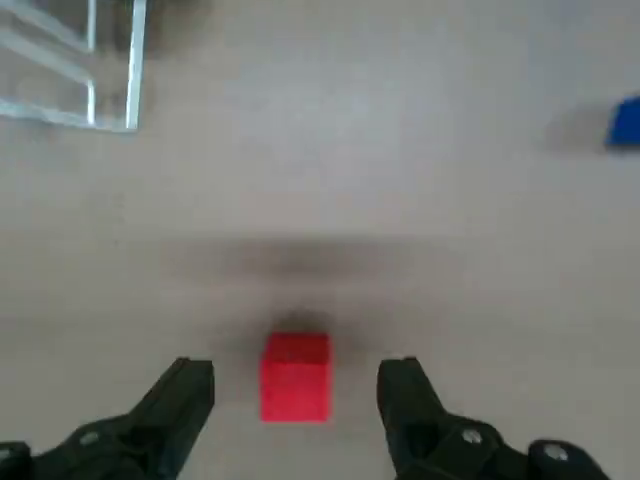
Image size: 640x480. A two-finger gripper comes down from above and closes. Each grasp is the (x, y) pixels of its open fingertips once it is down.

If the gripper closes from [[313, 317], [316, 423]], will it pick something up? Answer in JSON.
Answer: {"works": true}

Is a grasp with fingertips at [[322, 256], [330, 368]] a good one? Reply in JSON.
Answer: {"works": false, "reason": "finger_hits_object"}

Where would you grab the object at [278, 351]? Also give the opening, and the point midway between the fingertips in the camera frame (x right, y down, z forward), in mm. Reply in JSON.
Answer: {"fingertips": [[252, 371], [343, 373]], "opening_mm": 68, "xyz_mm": [-19, 95, 287]}

